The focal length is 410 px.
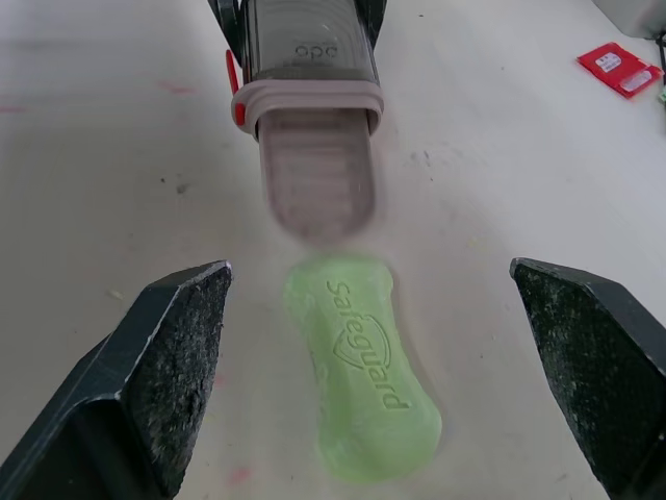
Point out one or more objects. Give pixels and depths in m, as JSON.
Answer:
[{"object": "green soap bar", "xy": [359, 364], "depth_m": 0.152}]

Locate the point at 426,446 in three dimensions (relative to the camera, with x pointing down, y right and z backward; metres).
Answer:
(0.069, 0.032, -0.141)

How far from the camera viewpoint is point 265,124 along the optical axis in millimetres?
168

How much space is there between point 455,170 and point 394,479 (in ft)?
0.608

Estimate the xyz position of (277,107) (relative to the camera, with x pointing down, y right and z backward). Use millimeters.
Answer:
(-55, -22, -158)

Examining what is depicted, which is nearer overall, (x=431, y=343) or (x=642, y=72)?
(x=431, y=343)

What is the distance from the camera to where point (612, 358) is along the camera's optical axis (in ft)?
0.218

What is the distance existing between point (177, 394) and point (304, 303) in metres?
0.102

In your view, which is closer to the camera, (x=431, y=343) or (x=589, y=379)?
(x=589, y=379)

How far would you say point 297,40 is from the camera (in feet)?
0.531

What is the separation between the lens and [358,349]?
15.5 centimetres

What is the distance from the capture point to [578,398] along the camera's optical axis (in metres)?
0.076

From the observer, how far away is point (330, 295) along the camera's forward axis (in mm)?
169

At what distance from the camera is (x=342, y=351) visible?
154mm

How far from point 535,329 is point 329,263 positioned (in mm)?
100

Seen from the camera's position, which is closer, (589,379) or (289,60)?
(589,379)

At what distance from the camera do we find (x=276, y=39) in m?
0.161
